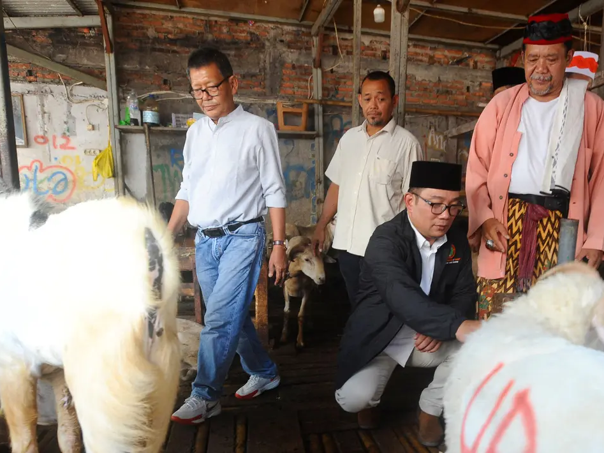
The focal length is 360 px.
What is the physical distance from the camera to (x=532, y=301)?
1.36 meters

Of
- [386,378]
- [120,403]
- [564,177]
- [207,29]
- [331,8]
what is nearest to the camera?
[120,403]

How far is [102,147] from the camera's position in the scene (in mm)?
6580

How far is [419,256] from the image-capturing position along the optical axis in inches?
87.4

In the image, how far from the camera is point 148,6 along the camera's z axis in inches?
250

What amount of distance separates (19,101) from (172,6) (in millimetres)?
3141

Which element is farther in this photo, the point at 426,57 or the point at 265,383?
the point at 426,57

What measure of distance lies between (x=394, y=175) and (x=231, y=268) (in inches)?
62.6

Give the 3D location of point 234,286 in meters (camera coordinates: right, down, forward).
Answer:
(-0.44, 0.40, 2.33)

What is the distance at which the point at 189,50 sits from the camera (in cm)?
669

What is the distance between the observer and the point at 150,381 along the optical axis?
1256 mm

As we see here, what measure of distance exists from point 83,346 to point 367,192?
2.35 m

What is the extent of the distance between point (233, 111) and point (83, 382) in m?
1.79

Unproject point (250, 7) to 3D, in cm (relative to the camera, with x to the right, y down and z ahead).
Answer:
(-93, -398, 645)

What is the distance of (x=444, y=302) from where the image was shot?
7.82ft

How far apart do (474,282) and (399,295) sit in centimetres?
72

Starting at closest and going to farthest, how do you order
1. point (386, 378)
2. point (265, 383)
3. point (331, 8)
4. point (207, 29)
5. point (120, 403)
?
point (120, 403)
point (386, 378)
point (265, 383)
point (331, 8)
point (207, 29)

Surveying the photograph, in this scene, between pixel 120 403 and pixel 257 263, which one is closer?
pixel 120 403

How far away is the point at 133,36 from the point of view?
21.1 feet

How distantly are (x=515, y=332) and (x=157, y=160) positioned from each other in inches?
265

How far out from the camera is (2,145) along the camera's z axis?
2070mm

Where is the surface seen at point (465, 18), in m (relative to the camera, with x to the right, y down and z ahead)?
(3.08, -3.90, 6.72)

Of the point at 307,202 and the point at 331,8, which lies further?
the point at 307,202
